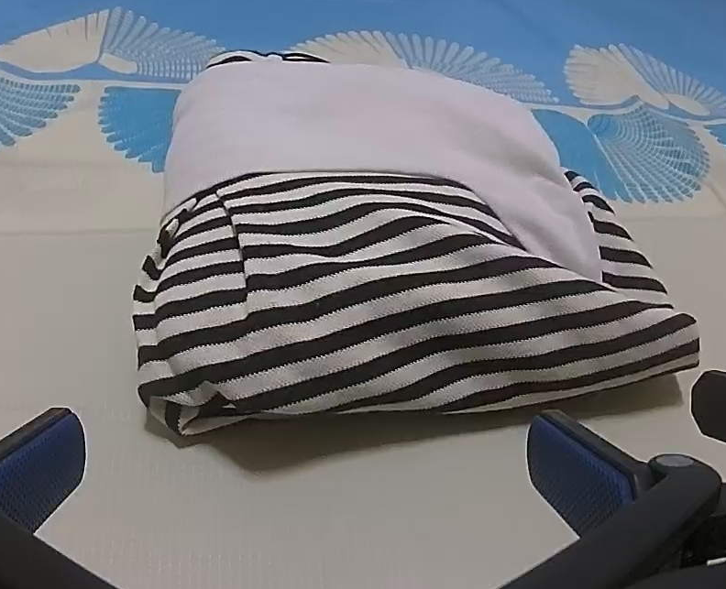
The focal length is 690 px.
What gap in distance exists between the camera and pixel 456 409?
1.010 feet

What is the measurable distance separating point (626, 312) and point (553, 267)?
0.044 metres

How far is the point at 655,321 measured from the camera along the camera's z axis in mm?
316

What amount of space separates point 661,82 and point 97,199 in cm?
61.8

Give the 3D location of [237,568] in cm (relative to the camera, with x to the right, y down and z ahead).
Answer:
(-4.8, 11.0, 25.4)

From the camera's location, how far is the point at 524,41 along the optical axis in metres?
0.732

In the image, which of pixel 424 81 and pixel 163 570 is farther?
pixel 424 81

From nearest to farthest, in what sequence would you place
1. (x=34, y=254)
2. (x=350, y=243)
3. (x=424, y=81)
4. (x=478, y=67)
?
(x=350, y=243)
(x=34, y=254)
(x=424, y=81)
(x=478, y=67)

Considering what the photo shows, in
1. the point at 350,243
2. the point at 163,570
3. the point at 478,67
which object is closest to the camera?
the point at 163,570

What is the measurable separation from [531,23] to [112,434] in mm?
715

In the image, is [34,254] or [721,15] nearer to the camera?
[34,254]

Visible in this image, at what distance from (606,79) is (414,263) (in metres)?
0.500

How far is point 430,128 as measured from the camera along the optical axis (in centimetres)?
39.6

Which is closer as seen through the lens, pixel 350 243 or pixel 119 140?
pixel 350 243

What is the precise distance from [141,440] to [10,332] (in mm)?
102

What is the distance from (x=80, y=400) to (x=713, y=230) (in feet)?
1.505

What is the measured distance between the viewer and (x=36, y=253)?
1.222 ft

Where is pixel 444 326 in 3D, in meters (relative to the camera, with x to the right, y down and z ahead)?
(0.035, 0.014, 0.296)

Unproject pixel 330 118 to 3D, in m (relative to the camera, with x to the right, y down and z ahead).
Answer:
(-0.018, -0.101, 0.384)

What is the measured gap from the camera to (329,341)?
0.920ft

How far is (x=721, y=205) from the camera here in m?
0.515

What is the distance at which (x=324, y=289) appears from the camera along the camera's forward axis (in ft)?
0.936

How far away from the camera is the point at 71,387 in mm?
308
